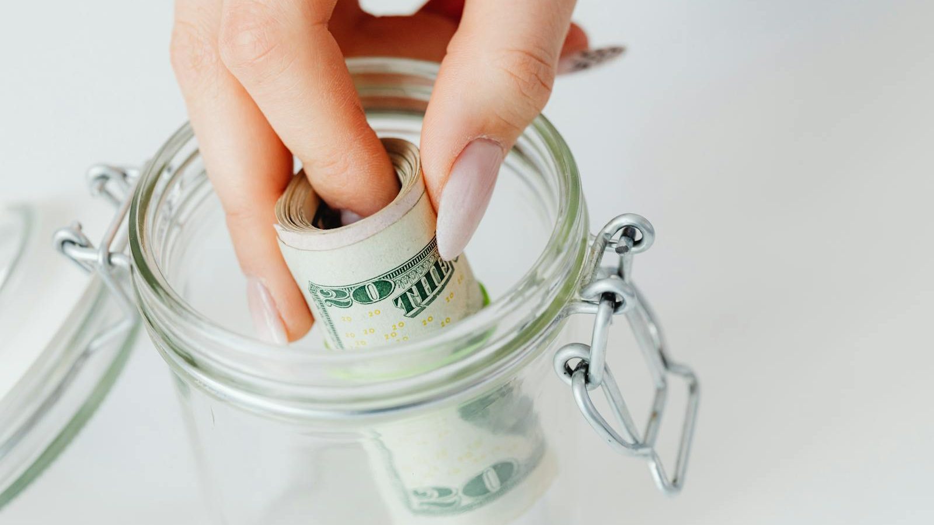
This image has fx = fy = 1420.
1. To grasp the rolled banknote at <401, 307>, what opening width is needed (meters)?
about 0.029m
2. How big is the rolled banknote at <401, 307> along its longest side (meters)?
about 0.072m
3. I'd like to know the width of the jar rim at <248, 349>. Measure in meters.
about 0.077m
